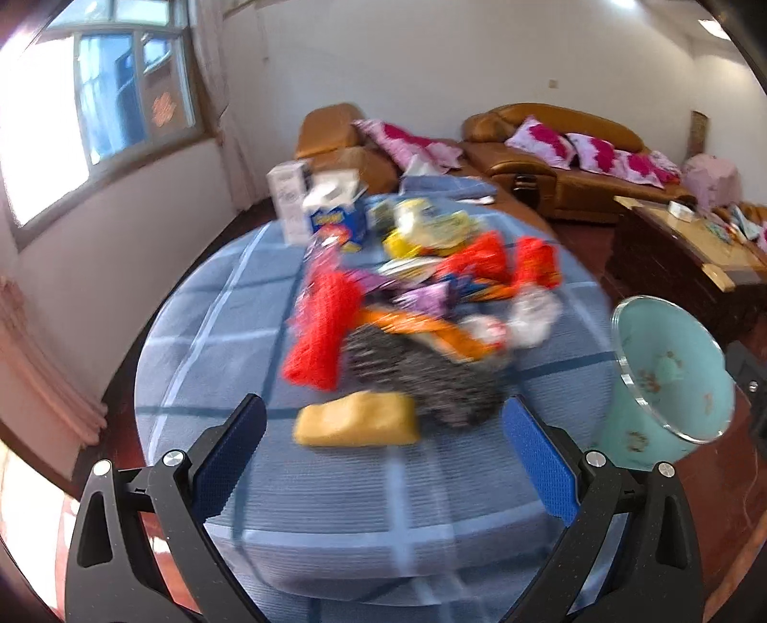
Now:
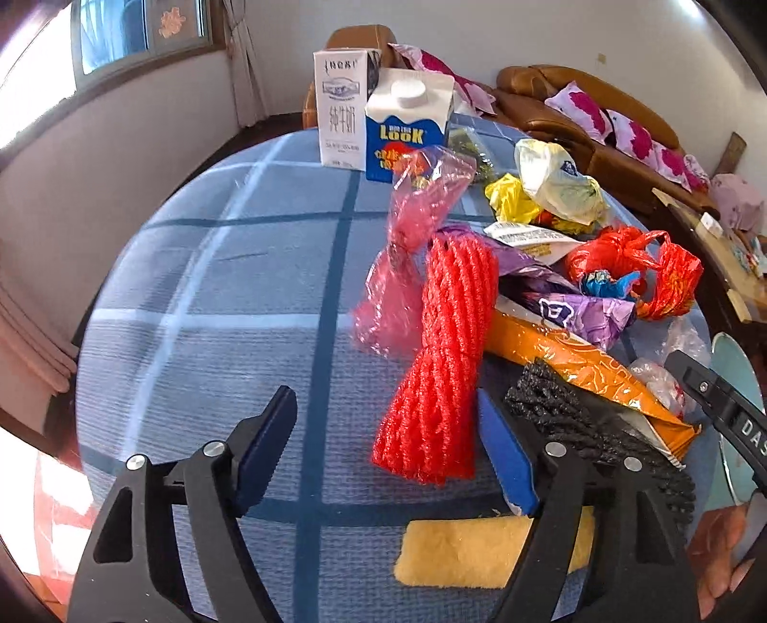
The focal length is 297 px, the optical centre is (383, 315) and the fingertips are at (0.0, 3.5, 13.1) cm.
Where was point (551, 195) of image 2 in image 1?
[423, 234]
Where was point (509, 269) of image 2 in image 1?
[374, 286]
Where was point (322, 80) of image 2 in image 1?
[276, 190]
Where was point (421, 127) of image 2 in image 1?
[338, 211]
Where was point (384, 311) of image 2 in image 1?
[304, 317]
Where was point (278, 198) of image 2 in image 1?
[260, 271]
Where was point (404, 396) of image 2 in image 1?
[300, 354]
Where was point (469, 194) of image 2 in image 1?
[381, 248]
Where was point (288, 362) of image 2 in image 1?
[261, 350]
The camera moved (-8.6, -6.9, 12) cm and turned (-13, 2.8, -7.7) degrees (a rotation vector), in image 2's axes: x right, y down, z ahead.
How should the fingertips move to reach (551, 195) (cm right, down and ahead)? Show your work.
In image 1: (423, 234)
Lens distortion: too large to triangulate
Depth ~ 18.9 cm
Right of the camera ~ 13.0 cm
Down from the camera ~ -9.3 cm
Offset = (right, down, depth) - fingertips = (13.0, -9.3, 18.9) - (0.0, 3.5, 13.1) = (13.0, -12.8, 5.8) cm
Is that point where the fingertips would close? no
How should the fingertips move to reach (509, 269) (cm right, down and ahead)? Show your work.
In image 1: (374, 286)
Lens distortion: too large to triangulate
Depth ~ 15.9 cm
Right of the camera ~ 7.3 cm
Down from the camera ~ -2.7 cm
Offset = (right, down, depth) - fingertips = (7.3, -2.7, 15.9) - (0.0, 3.5, 13.1) = (7.3, -6.2, 2.8) cm
Is that point where the fingertips would close? no
